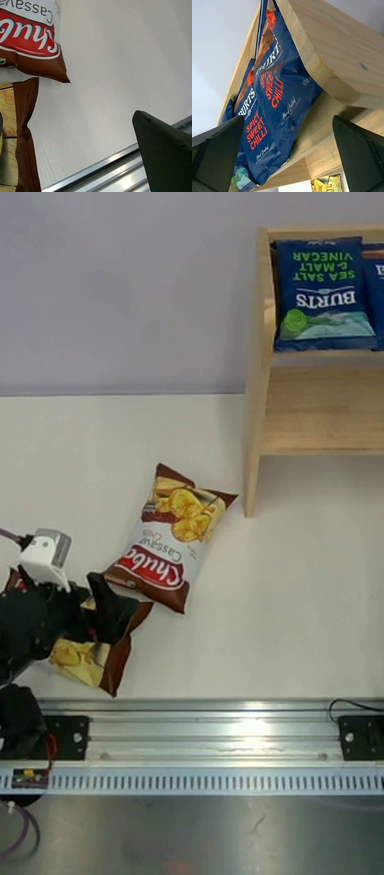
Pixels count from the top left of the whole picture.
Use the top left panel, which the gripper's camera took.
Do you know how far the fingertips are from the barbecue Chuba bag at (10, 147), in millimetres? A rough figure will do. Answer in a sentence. The fingertips are 137 mm from the barbecue Chuba bag at (10, 147).
